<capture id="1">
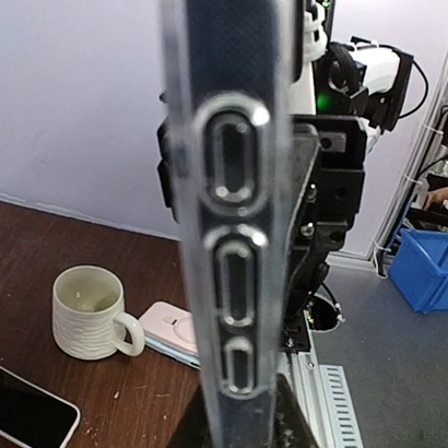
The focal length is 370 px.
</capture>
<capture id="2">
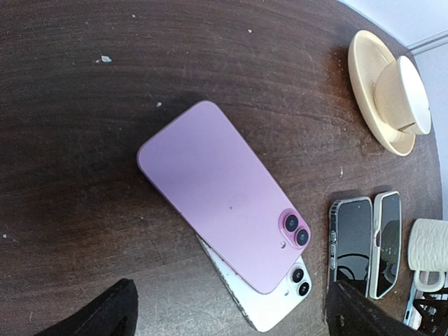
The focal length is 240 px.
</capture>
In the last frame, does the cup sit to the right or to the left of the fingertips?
right
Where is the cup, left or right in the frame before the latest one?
left
